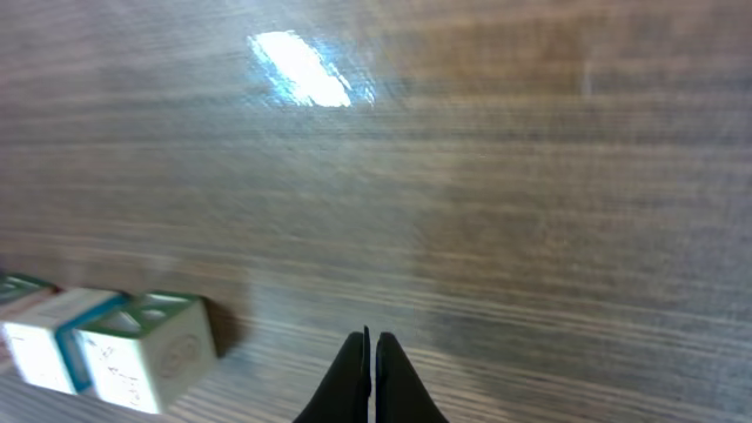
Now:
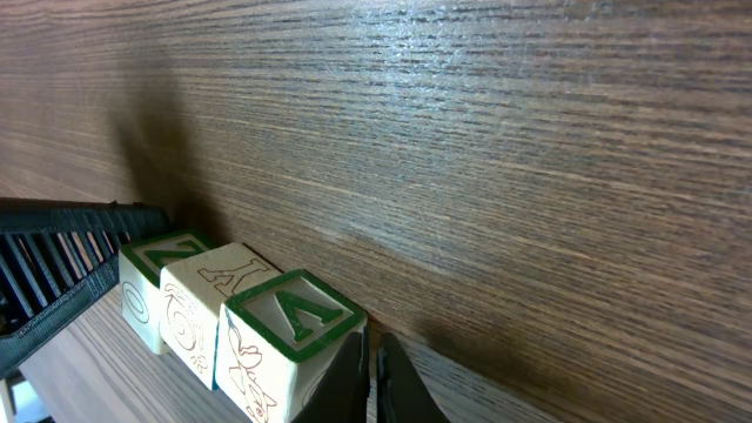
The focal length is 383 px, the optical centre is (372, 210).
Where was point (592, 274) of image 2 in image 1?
[308, 248]
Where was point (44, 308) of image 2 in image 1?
out of view
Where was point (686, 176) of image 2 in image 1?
[328, 184]
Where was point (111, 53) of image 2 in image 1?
out of view
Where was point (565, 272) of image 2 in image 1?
[295, 250]
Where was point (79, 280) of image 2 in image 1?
out of view
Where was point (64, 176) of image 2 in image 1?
out of view
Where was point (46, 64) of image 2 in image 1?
out of view
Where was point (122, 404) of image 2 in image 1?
out of view
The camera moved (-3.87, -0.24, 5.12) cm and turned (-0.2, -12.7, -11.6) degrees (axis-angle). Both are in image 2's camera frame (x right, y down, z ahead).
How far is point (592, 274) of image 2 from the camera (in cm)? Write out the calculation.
Match in image 1: (308, 248)
Lens distortion: small
Corrected for the turn = (308, 248) rotated by (0.2, 12.7, 11.6) degrees = (387, 241)
Shift in x = 387 − 592 = -205 px
Pixels from centre = 387 − 372 = 15 px
Depth = (focal length × move right − pixels from centre × move ahead) / shift = (383 × (-3.87) − 15 × 5.12) / (-205) = (-1482.21 − 76.8) / (-205) = -1559.01 / (-205) = 7.6 cm
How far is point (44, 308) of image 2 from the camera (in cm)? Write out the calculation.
Match in image 1: out of view, so can't triangulate
Depth ≈ 13.6 cm
